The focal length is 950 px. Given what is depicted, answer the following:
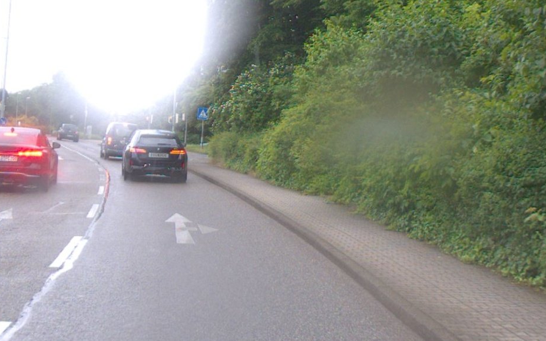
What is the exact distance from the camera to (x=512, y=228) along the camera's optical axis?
10562mm

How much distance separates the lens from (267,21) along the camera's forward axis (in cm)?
4563

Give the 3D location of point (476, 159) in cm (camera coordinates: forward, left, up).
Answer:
(1187, -253, 13)

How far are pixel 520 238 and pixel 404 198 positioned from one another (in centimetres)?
494

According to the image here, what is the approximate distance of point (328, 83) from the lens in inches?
1122

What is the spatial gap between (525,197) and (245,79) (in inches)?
1194

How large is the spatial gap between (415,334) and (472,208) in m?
5.14

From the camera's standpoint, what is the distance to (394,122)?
51.1 feet

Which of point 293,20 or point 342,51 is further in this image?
point 293,20

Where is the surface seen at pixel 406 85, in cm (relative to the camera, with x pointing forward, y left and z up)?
(1593, -224, 136)

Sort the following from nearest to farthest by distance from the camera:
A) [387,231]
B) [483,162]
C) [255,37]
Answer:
1. [483,162]
2. [387,231]
3. [255,37]

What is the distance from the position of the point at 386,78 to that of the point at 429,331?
8.78 m

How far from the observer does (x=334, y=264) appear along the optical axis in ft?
36.8

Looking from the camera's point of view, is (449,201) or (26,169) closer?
(449,201)

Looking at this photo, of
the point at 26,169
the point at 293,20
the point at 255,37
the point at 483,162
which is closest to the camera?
the point at 483,162

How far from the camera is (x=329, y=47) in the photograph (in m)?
29.6

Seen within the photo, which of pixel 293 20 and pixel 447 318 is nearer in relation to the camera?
pixel 447 318

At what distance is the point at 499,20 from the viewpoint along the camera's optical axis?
13895mm

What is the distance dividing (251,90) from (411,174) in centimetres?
2346

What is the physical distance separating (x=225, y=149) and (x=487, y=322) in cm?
3607

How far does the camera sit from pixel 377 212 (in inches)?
674

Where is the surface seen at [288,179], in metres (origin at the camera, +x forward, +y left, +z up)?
(26.80, -0.45, -0.24)

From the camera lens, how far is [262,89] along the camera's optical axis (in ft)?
127
